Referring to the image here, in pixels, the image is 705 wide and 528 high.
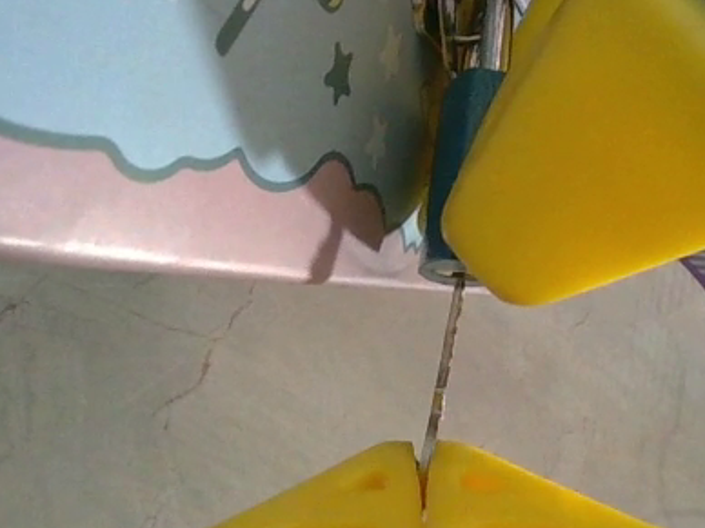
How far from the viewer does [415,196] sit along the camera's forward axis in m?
0.104

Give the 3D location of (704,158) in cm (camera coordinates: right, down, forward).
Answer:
(3.3, -1.0, 6.4)

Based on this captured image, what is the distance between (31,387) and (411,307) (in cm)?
15.5

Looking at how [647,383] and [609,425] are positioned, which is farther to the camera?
[647,383]

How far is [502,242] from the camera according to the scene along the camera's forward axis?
0.077 m

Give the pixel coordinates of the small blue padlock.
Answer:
(453, 169)

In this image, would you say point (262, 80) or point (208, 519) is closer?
point (262, 80)

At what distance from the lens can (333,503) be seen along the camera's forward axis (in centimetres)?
7.7

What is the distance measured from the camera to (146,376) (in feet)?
0.653

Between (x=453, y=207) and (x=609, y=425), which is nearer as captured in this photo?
(x=453, y=207)

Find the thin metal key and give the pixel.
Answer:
(444, 371)

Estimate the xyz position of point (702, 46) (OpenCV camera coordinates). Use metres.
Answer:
(0.031, -0.019, 0.060)

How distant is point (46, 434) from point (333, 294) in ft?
0.387

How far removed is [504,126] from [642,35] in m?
0.016

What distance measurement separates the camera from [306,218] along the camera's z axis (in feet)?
0.270

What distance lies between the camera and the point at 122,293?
20.9 centimetres

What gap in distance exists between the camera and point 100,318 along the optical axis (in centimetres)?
20.0

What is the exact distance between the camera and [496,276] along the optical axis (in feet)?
0.261

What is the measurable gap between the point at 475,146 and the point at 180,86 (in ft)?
0.102
